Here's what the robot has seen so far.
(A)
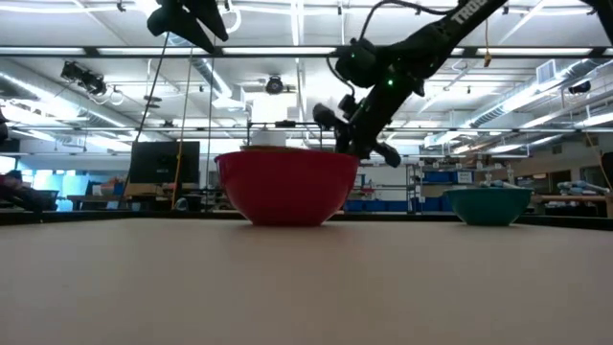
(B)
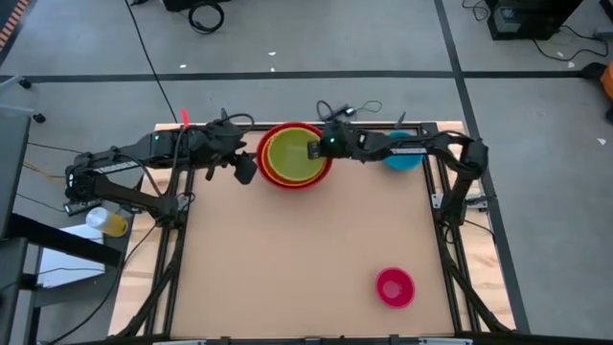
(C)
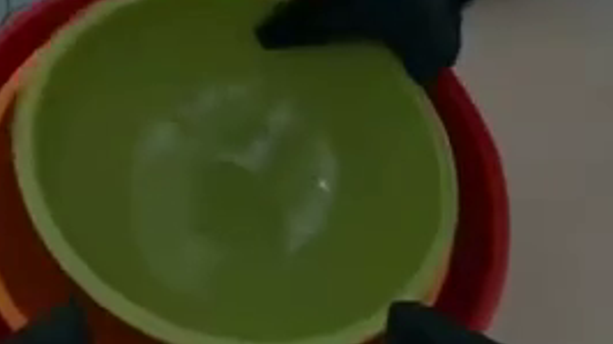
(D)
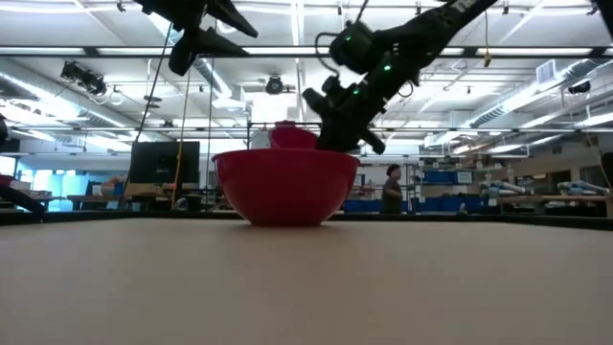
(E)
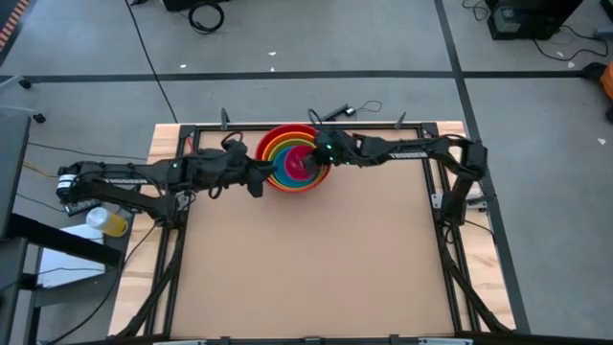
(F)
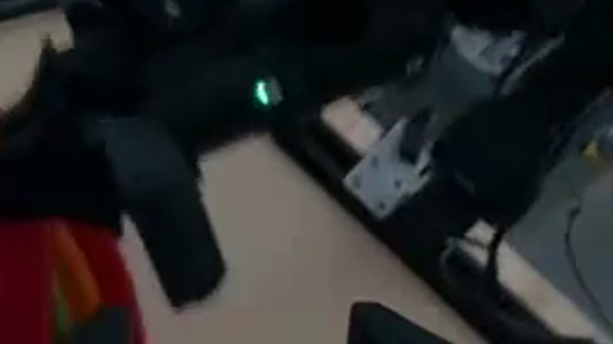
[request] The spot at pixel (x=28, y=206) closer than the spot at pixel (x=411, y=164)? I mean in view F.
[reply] Yes.
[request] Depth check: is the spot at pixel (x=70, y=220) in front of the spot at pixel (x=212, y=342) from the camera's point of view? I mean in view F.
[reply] Yes.
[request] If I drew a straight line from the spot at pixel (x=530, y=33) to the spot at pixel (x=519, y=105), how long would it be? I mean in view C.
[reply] Around 6.7 cm.
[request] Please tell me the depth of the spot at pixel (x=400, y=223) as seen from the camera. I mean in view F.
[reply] Around 69.9 cm.
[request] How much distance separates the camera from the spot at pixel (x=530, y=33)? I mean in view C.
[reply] Around 57.1 cm.
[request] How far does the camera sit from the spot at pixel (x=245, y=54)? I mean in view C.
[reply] Around 39.5 cm.
